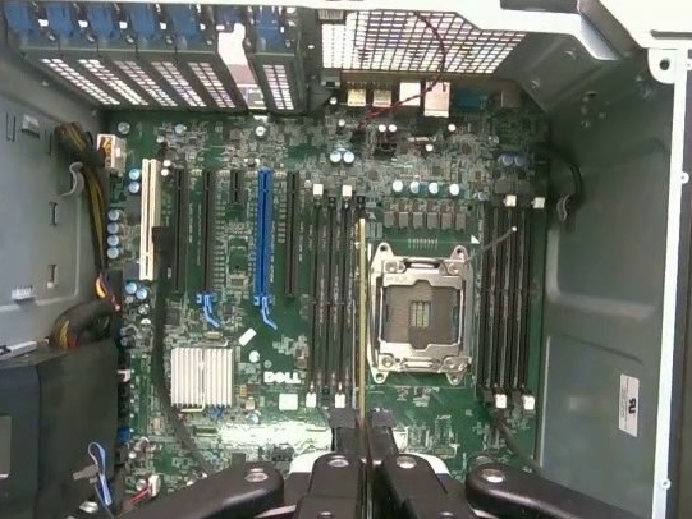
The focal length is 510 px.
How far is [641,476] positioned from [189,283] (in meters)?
0.302

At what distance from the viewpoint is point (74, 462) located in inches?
11.12

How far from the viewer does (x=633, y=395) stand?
265mm

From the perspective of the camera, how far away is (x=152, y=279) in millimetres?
352

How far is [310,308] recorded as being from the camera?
37.0 centimetres

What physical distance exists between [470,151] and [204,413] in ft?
0.905

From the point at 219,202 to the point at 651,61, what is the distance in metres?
0.273

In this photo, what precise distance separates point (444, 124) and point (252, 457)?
28.3cm

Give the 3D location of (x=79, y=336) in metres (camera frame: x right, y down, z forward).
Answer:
(-0.164, 0.048, 0.303)

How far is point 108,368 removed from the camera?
330 millimetres

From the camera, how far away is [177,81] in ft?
0.999

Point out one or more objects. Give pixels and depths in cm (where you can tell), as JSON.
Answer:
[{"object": "ram", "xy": [363, 304]}, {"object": "processor socket", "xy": [418, 309], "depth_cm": 37.1}]

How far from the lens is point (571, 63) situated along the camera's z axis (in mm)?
265

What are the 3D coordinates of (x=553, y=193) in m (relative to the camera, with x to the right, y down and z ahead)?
(0.151, -0.048, 0.370)

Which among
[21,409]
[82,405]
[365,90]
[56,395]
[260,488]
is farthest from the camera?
[365,90]

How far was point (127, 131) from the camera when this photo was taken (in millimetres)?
365

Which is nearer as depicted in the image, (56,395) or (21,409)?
(21,409)

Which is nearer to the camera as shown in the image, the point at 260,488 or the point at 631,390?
the point at 260,488
